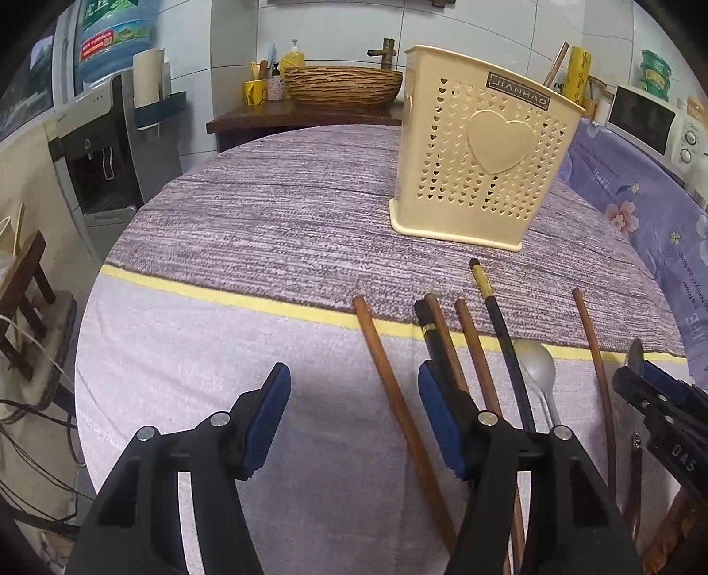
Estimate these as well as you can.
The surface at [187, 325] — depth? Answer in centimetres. 14.7 centimetres
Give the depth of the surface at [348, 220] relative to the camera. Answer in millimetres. 231 millimetres
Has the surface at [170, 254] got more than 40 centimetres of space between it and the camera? no
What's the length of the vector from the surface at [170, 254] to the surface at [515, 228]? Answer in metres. 0.304 metres
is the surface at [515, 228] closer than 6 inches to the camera no
